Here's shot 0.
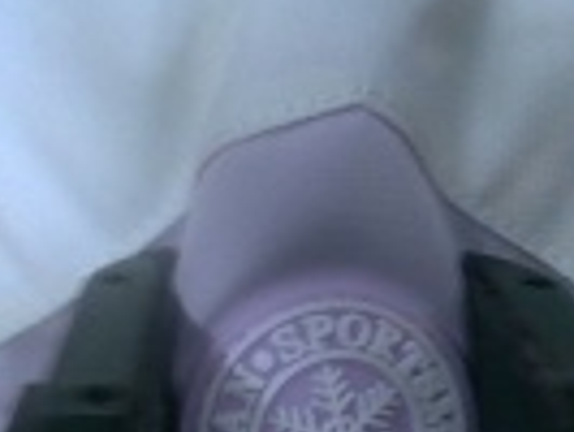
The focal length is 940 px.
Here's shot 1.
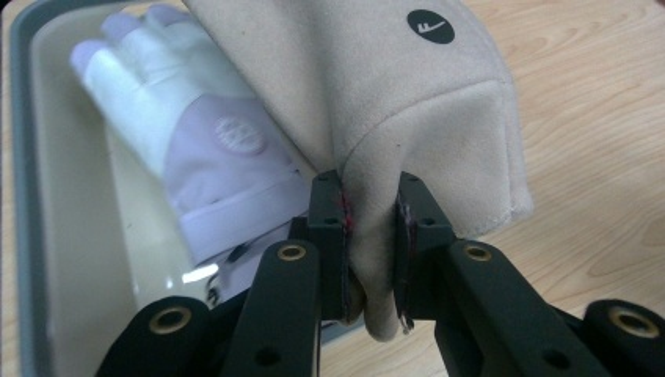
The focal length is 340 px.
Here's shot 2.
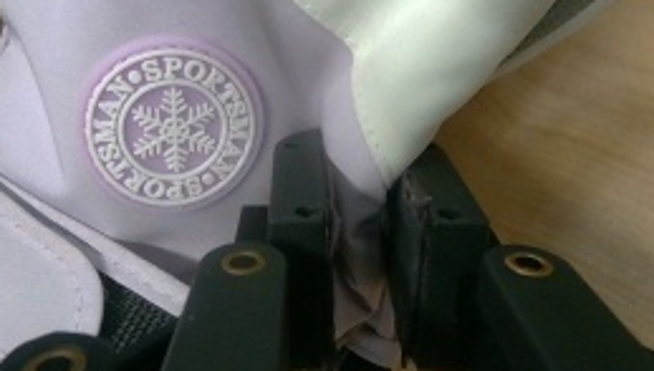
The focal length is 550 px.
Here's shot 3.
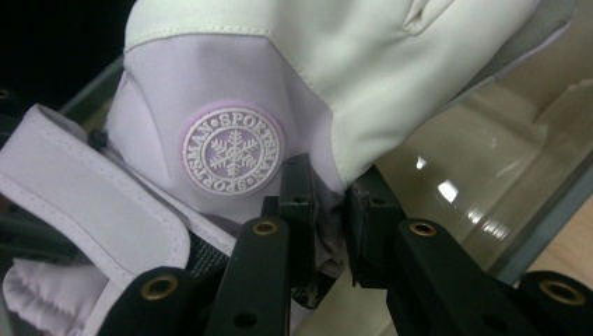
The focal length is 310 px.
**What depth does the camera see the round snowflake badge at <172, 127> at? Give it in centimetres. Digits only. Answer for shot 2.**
8.8

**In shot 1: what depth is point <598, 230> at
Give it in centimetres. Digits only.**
26.2

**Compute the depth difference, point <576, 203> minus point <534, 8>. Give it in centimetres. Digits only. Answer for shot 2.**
7.7

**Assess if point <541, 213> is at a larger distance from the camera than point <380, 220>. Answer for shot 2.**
Yes

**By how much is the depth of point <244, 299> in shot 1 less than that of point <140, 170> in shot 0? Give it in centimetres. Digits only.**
3.7

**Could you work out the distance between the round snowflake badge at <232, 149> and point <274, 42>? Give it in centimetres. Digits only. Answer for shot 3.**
3.0

